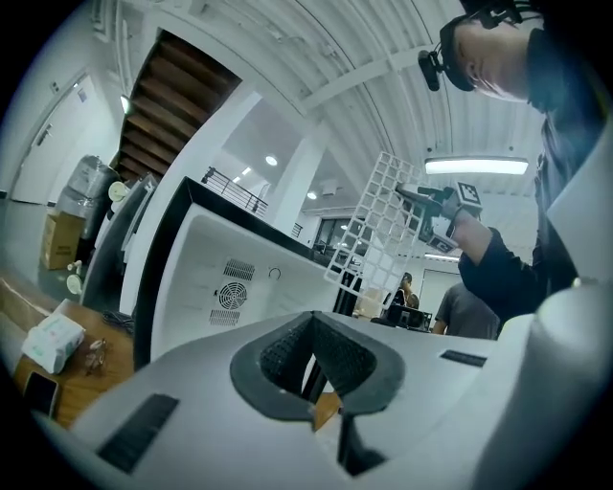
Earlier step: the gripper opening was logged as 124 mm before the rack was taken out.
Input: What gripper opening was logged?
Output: 124 mm
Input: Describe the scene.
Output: A person wearing head-mounted gear holds a white grid-like rack beside an open, white-lined compartment with a dark edge. Behind them is an indoor space with a staircase, a white beamed ceiling and other people in the background. A wooden surface at the lower left holds a white packet and a phone-like object.
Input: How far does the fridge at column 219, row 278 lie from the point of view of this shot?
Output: about 13.8 inches
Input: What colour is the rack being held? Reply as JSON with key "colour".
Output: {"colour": "white"}
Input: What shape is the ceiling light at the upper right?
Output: It is a long, narrow rectangle.
